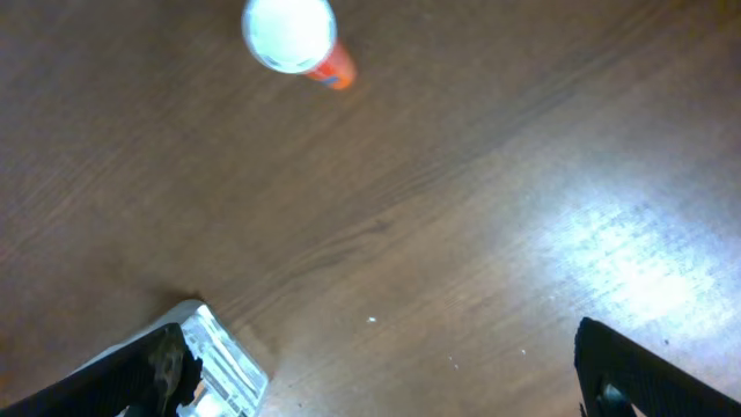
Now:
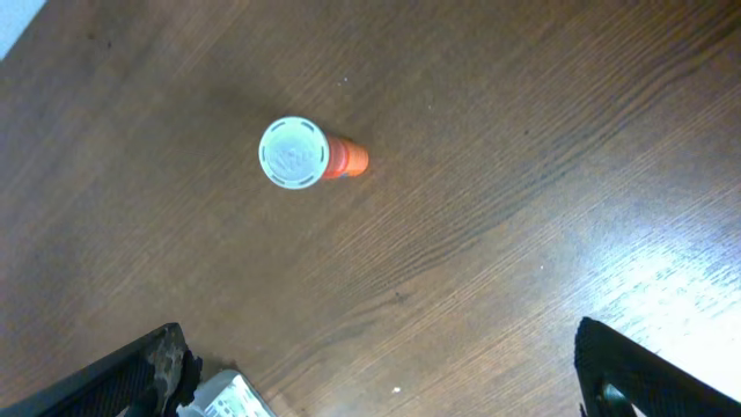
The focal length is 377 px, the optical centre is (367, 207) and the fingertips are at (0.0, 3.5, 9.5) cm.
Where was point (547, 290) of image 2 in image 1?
[530, 220]
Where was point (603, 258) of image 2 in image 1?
[587, 191]
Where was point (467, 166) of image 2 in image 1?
[461, 86]
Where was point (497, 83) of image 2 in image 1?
out of view
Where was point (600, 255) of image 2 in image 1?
[585, 187]
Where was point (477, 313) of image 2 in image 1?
[460, 243]
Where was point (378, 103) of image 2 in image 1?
[368, 8]
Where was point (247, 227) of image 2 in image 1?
[212, 144]
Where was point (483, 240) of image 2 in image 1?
[472, 168]
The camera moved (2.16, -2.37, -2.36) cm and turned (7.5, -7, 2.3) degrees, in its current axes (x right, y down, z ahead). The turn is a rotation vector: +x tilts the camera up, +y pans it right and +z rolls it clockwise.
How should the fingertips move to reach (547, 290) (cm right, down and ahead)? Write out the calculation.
Match in image 1: (530, 220)
Lens distortion: small
With the camera's turn undone = (530, 220) rotated by (-7.5, 7, -2.3) degrees = (592, 264)
Disparity in x = 592 - 547 = 45 px
Pixels from centre = 592 - 367 = 225 px
Depth = (focal length * move right - pixels from centre * move ahead) / disparity = (377 * 2.16 - 225 * (-2.36)) / 45 = (814.32 - (-531)) / 45 = 1345.32 / 45 = 29.9 cm
Right of the camera = (x - centre x) * depth / focal length = (547 - 367) * 29.9 / 377 = 14.3 cm
Down from the camera = (y - centre y) * depth / focal length = (290 - 207) * 29.9 / 377 = 6.6 cm
Offset = (right, down, depth) - fingertips = (14.3, 6.6, 29.9) - (0.0, 3.5, 9.5) = (14.3, 3.1, 20.4) cm
Between the fingers? no
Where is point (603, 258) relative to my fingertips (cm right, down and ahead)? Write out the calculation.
Match in image 1: (587, 191)
Lens distortion: small
With the camera's turn undone = (587, 191) rotated by (-7.5, 7, -2.3) degrees = (654, 231)
Disparity in x = 654 - 603 = 51 px
Pixels from centre = 654 - 367 = 287 px
Depth = (focal length * move right - pixels from centre * move ahead) / disparity = (377 * 2.16 - 287 * (-2.36)) / 51 = (814.32 - (-677.32)) / 51 = 1491.64 / 51 = 29.2 cm
Right of the camera ≈ 18.5 cm
Down from the camera ≈ 4.0 cm
Offset = (right, down, depth) - fingertips = (18.5, 4.0, 29.2) - (0.0, 3.5, 9.5) = (18.5, 0.5, 19.7) cm
Between the fingers? no
